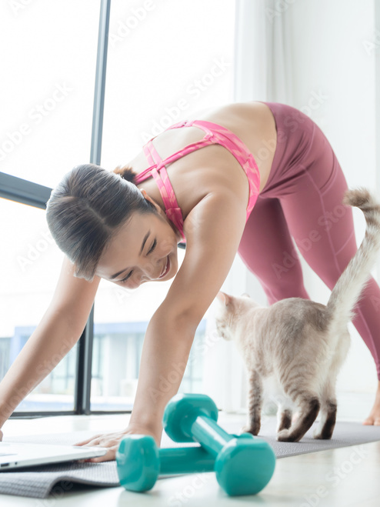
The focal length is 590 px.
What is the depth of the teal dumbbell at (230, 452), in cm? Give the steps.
Endpoints: (174, 396), (265, 486)
Actual span ≈ 14.9 cm
Span in pixels = √((265 − 174)² + (486 − 396)²) = 128 px
Depth = focal length × actual span / span in pixels = 590 × 14.9 / 128 = 68.7 cm
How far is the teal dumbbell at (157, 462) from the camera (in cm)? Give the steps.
Endpoints: (116, 463), (214, 463)
Actual span ≈ 11.8 cm
Span in pixels = 214 − 116 = 98 px
Depth = focal length × actual span / span in pixels = 590 × 11.8 / 98 = 71.0 cm
